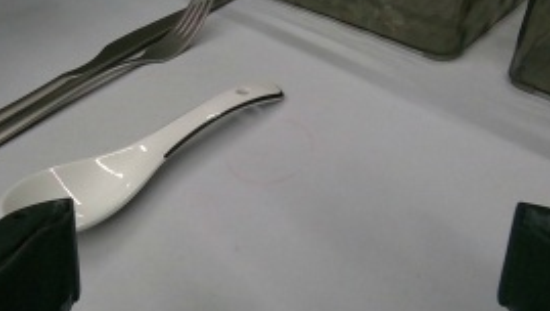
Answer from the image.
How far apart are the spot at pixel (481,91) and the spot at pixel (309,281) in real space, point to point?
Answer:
11.9 centimetres
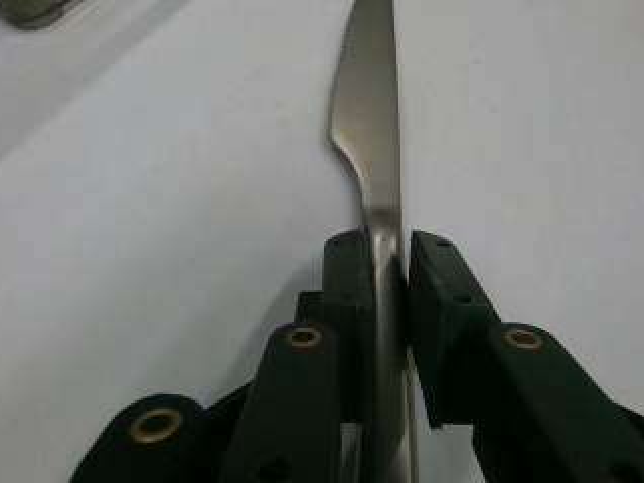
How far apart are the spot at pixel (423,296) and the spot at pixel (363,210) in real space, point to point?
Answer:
3.2 centimetres
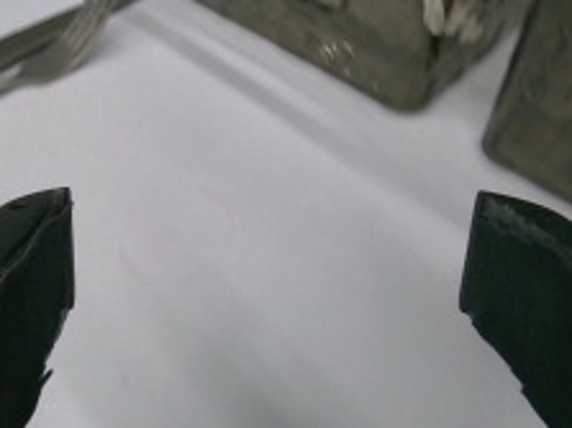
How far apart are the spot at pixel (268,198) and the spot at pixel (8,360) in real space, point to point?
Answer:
13.3 centimetres
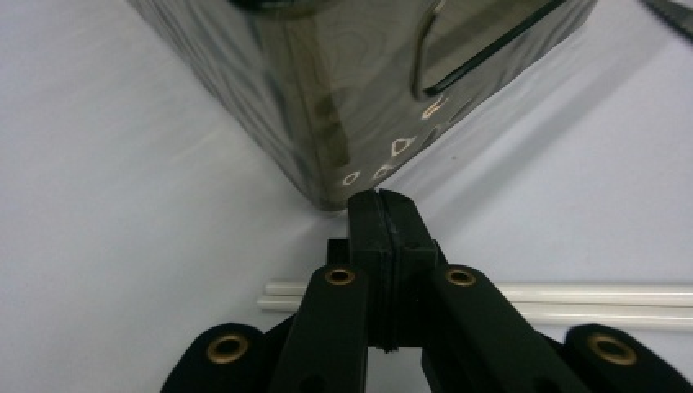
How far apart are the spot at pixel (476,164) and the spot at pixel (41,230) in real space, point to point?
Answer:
16.7 centimetres
